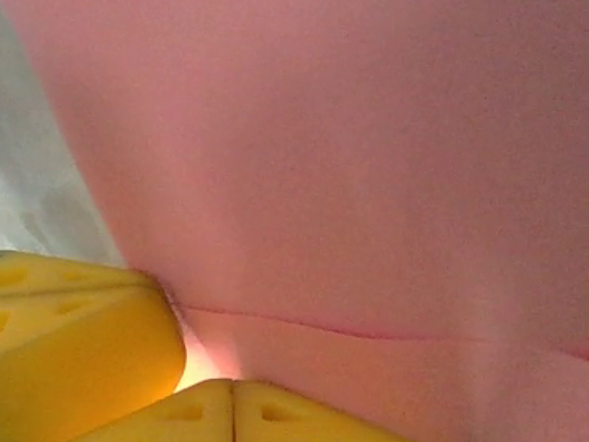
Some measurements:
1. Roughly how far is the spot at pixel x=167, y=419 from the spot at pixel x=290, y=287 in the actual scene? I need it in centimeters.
The spot at pixel x=167, y=419 and the spot at pixel x=290, y=287 sit about 2.2 centimetres from each other.
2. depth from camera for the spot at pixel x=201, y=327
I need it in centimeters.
The range from the camera to the spot at pixel x=201, y=327 is 9.7 centimetres.
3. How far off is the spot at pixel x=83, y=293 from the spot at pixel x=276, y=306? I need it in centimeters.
The spot at pixel x=276, y=306 and the spot at pixel x=83, y=293 sit about 3.2 centimetres from each other.
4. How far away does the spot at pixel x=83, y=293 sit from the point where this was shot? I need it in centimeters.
The camera sees the spot at pixel x=83, y=293 at a depth of 9.3 centimetres.
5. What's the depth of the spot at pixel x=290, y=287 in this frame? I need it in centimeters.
The distance from the camera to the spot at pixel x=290, y=287 comes out to 7.7 centimetres.
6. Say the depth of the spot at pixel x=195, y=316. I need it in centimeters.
The range from the camera to the spot at pixel x=195, y=316 is 9.7 centimetres.
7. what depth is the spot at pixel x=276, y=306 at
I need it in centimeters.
The camera is separated from the spot at pixel x=276, y=306 by 8.1 centimetres.
